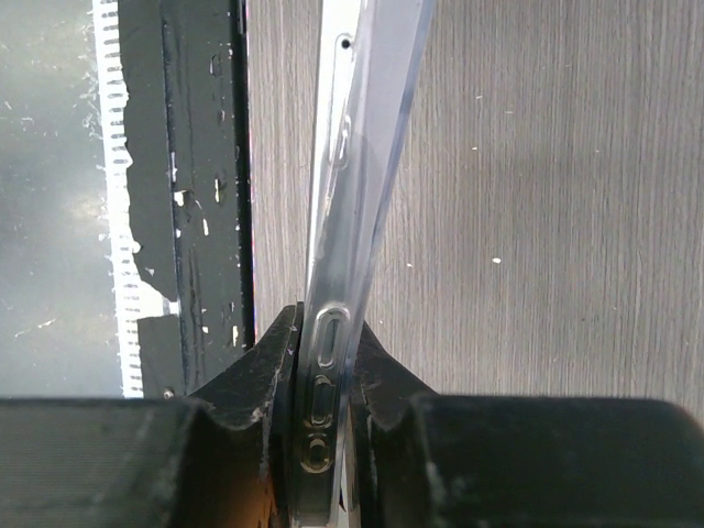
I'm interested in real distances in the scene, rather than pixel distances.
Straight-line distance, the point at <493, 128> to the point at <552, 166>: 4.8 centimeters.
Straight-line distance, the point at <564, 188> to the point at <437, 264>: 10.0 centimeters.
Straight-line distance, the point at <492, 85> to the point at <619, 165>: 9.9 centimeters.
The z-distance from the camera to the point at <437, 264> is 35.5 centimeters.
